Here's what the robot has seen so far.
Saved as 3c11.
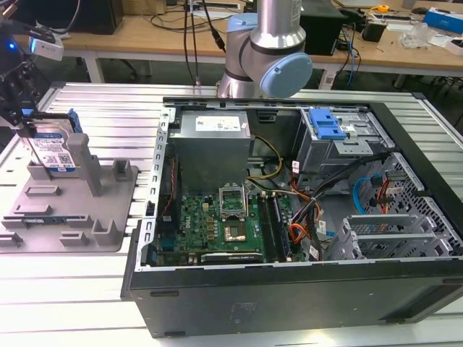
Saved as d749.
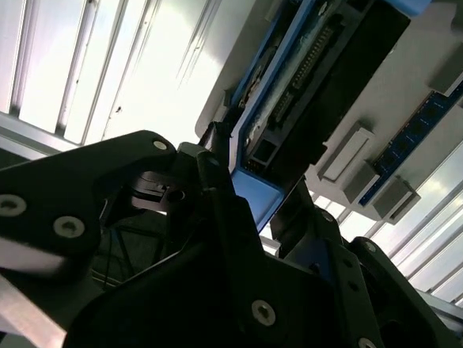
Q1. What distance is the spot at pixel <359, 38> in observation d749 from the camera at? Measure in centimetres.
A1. about 9.5 centimeters

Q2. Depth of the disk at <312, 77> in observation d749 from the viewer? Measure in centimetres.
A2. about 10.1 centimeters

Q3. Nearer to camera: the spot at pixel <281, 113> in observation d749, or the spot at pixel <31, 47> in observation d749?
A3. the spot at pixel <281, 113> in observation d749

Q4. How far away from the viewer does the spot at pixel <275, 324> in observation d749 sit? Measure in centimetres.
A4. about 6.2 centimeters

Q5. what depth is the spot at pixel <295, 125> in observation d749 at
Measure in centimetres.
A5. about 10.6 centimeters

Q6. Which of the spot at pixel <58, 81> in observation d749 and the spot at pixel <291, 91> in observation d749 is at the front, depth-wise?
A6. the spot at pixel <291, 91> in observation d749

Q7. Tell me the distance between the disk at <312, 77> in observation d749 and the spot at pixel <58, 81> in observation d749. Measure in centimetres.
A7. about 23.5 centimeters

